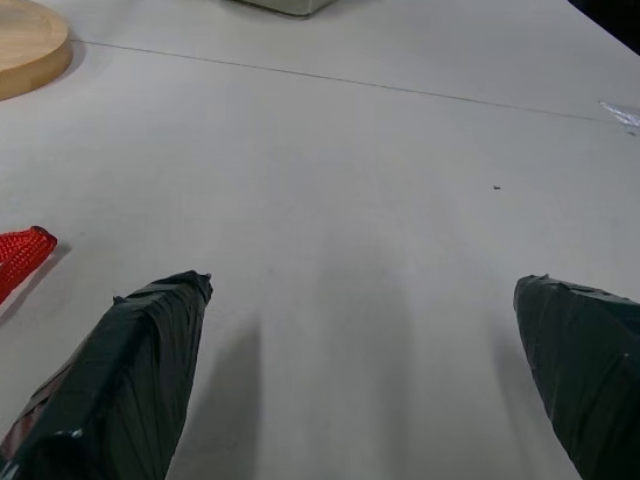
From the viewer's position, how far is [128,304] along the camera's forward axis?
7.5 centimetres

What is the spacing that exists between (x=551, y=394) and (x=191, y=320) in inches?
2.78

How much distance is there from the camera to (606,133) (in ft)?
0.969

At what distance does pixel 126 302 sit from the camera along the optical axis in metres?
0.077

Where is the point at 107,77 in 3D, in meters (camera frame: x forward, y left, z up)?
(0.255, 0.119, 0.091)

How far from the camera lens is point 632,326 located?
2.72 inches

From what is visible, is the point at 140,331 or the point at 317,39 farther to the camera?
the point at 317,39

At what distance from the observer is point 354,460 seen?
0.111 m

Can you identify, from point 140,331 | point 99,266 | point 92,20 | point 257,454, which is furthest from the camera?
point 92,20

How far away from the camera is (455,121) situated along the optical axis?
27.3cm

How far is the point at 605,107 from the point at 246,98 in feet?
0.840

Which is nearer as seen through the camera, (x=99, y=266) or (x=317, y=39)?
(x=99, y=266)

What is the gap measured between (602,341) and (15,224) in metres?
0.175

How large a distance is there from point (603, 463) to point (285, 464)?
0.067 meters

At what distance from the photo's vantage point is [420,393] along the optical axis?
0.128 meters

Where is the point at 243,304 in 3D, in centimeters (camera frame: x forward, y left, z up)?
(14.4, 2.4, -2.0)

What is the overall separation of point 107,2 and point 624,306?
384mm

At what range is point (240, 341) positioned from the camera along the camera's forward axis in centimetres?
13.3

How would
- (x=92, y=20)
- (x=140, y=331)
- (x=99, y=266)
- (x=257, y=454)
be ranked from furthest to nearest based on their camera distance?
(x=92, y=20) → (x=99, y=266) → (x=257, y=454) → (x=140, y=331)

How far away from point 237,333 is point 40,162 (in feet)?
0.402

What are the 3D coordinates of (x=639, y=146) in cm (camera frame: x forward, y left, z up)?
(28.9, -20.0, 5.9)

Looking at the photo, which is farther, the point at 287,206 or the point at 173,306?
the point at 287,206

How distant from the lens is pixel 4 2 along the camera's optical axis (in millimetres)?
271
